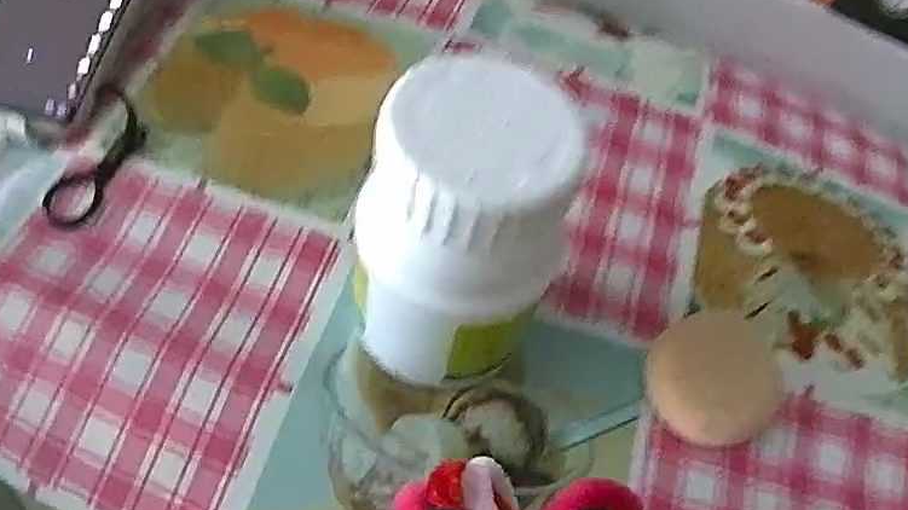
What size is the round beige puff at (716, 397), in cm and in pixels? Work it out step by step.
Physical size ≈ 4.7 cm
Endpoints: (698, 312), (727, 446)
Size in pixels = √((727 − 698)² + (446 − 312)²) = 137 px
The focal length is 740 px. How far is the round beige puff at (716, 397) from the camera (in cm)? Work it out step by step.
Depth = focal length × physical size / size in pixels = 740 × 4.7 / 137 = 25.4 cm
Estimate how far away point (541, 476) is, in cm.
23.1
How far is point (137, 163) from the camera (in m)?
0.254
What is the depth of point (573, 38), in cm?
32.7
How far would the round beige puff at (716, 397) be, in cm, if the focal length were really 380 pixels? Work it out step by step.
Depth = focal length × physical size / size in pixels = 380 × 4.7 / 137 = 13.0 cm
